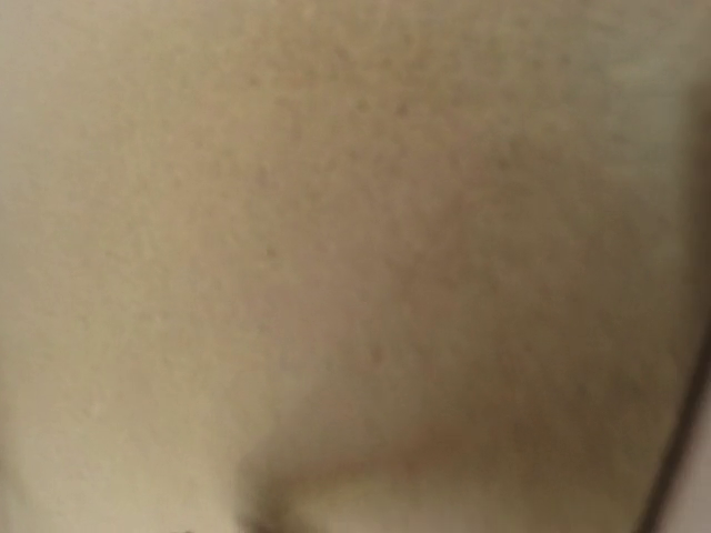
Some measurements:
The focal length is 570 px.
Question: What's the distance from my viewpoint to pixel [596, 227]?
Answer: 7.6 cm

Question: Has pixel [357, 213] got more than 22 cm of space between it and the camera? Write 1 for yes and 0 for no.
Answer: 0

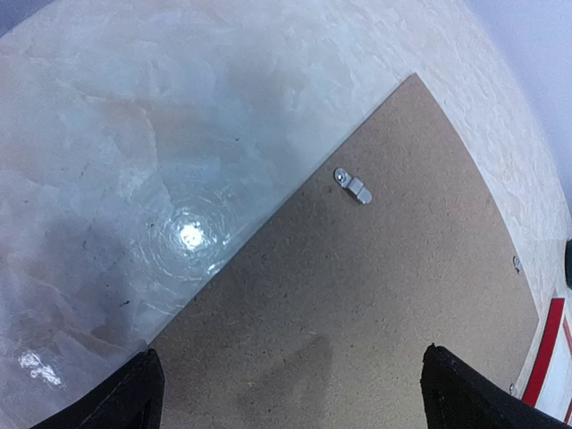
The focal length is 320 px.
Question: What's the distance from my viewpoint to pixel [299, 372]?
Answer: 13.4 cm

Question: Has pixel [271, 231] got more than 23 cm of space between it and the camera? Write 1 for yes and 0 for no.
Answer: 0

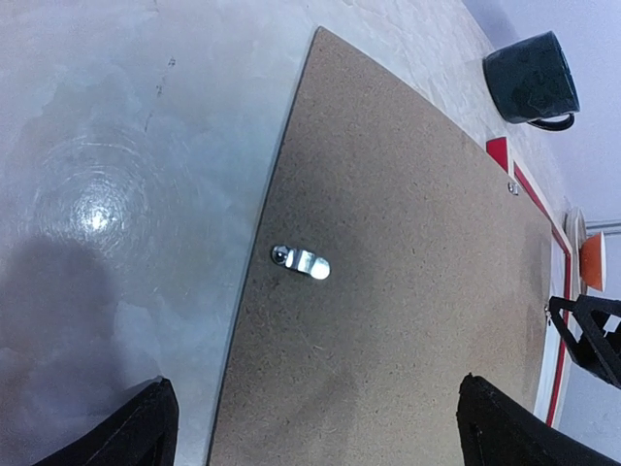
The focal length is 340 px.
Question: What's the distance from my viewpoint to pixel [21, 196]?
Answer: 7.4 cm

Question: Has pixel [395, 263] got more than 9.9 cm of space between it and the camera? Write 1 for yes and 0 for no.
Answer: 1

